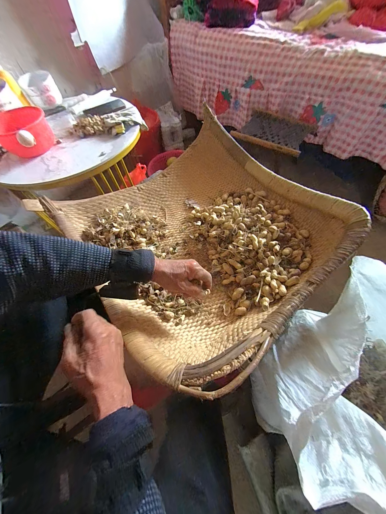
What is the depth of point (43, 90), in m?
0.716
